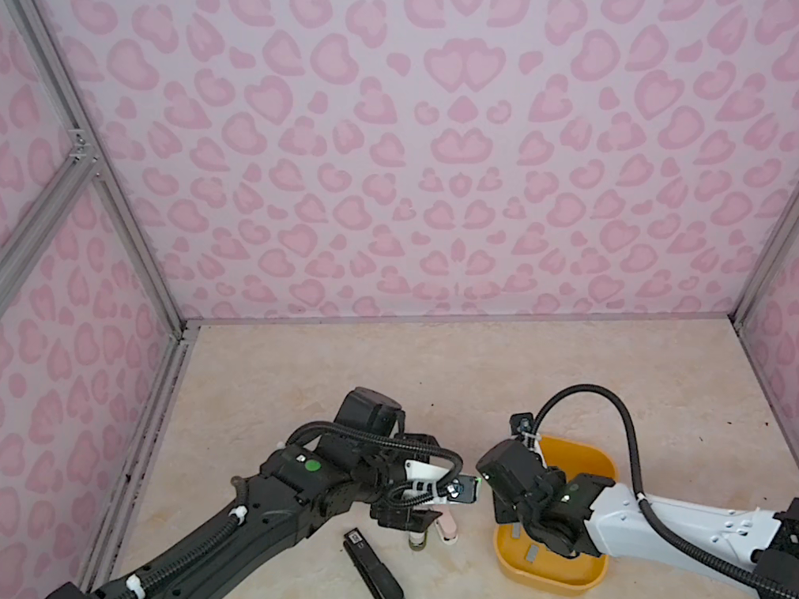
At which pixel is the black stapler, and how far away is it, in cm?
(384, 586), 84.8 cm
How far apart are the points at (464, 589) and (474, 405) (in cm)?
33.8
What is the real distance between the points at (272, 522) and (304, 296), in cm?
76.7
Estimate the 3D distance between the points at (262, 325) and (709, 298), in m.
0.940
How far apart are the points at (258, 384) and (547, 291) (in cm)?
60.8
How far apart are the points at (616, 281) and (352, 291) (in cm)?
54.0
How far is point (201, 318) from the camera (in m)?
1.267
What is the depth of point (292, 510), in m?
0.538
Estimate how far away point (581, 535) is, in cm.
62.8
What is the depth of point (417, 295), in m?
1.225
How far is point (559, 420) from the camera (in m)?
1.077
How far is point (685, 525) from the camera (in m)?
0.535
